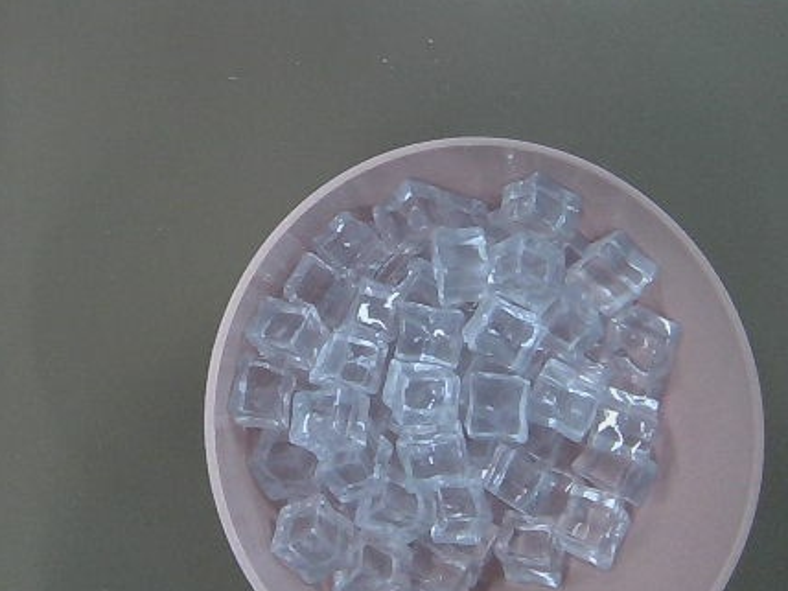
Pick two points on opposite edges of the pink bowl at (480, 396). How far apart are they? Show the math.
Real span ≈ 19.9 cm
Opposite edges: (207, 396), (759, 396)
Span in pixels = 759 − 207 = 552 px
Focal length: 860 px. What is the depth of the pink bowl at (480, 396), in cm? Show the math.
Depth = focal length × real span / span in pixels = 860 × 19.9 / 552 = 31.0 cm
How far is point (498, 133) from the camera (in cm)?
41.9
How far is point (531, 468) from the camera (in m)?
0.340
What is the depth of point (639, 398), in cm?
33.8
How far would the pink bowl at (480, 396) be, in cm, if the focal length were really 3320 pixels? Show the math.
Depth = focal length × real span / span in pixels = 3320 × 19.9 / 552 = 119.7 cm
